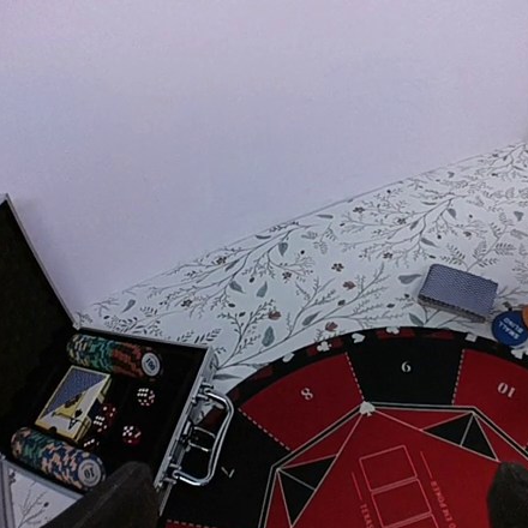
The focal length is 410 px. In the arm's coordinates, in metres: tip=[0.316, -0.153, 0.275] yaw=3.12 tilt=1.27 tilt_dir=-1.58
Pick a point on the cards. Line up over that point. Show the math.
Cards: pixel (459, 293)
Where the gripper would land: below the image
Error right in the image: about 0.151 m
Error up in the image: about 0.306 m
Image right, in the arm's axes = (cos(yaw), sin(yaw)) = (cos(3.12), sin(3.12)) = (-1.000, 0.022)
Image up, in the arm's axes = (-sin(yaw), cos(yaw)) = (-0.022, -1.000)
Move = error right * image right + error up * image up = 0.151 * (-1.000, 0.022) + 0.306 * (-0.022, -1.000) = (-0.158, -0.303) m
Goal = tip + move = (0.316, -0.153) + (-0.158, -0.303) = (0.158, -0.456) m
Distance to move = sqrt((-0.158)^2 + (-0.303)^2) = 0.342 m
Lined up before the move (within 0.02 m)? 0.342 >= 0.02, so no
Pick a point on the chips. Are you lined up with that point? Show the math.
Chips: pixel (113, 355)
Where the gripper would land: below the image
Error right in the image: about -0.252 m
Error up in the image: about 0.222 m
Image right, in the arm's axes = (cos(yaw), sin(yaw)) = (cos(3.12), sin(3.12)) = (-1.000, 0.022)
Image up, in the arm's axes = (-sin(yaw), cos(yaw)) = (-0.022, -1.000)
Move = error right * image right + error up * image up = -0.252 * (-1.000, 0.022) + 0.222 * (-0.022, -1.000) = (0.247, -0.228) m
Goal = tip + move = (0.316, -0.153) + (0.247, -0.228) = (0.563, -0.381) m
Distance to move = sqrt(0.247^2 + (-0.228)^2) = 0.336 m
Lined up (within 0.02 m)? 0.336 >= 0.02, so no
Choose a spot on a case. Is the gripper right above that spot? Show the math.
Case: pixel (0, 312)
Where the gripper would land: below the image
Error right in the image: about -0.352 m
Error up in the image: about 0.199 m
Image right, in the arm's axes = (cos(yaw), sin(yaw)) = (cos(3.12), sin(3.12)) = (-1.000, 0.022)
Image up, in the arm's axes = (-sin(yaw), cos(yaw)) = (-0.022, -1.000)
Move = error right * image right + error up * image up = -0.352 * (-1.000, 0.022) + 0.199 * (-0.022, -1.000) = (0.348, -0.207) m
Goal = tip + move = (0.316, -0.153) + (0.348, -0.207) = (0.664, -0.360) m
Distance to move = sqrt(0.348^2 + (-0.207)^2) = 0.405 m
Lined up (within 0.02 m)? 0.405 >= 0.02, so no
